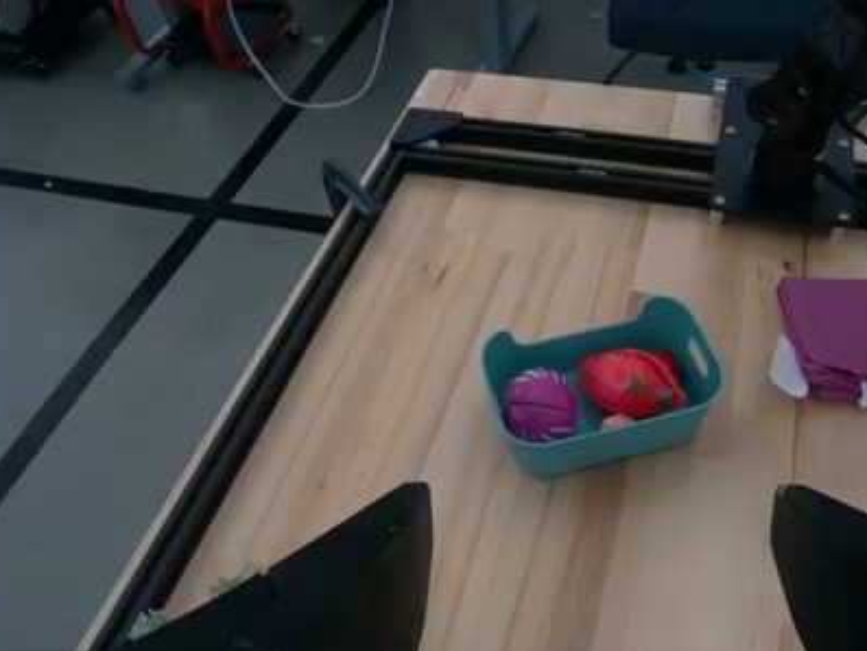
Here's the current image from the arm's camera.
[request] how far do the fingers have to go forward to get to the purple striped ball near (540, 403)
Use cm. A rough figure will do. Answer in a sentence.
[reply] For the fingertips to be even with the purple striped ball near (540, 403), the arm must advance 35 cm.
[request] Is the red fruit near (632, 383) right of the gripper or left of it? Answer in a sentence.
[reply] From the hand's current position, the red fruit near (632, 383) is to the right.
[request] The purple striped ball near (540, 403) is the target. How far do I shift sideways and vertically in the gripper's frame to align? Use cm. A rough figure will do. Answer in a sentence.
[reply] To line the gripper up with the purple striped ball near (540, 403) in its own frame, it should move 1 cm to the left and 11 cm down.
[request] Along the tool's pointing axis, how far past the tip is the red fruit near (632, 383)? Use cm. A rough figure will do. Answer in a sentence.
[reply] Looking down the gripper's axis, the fingertips are behind the red fruit near (632, 383) by 36 cm.
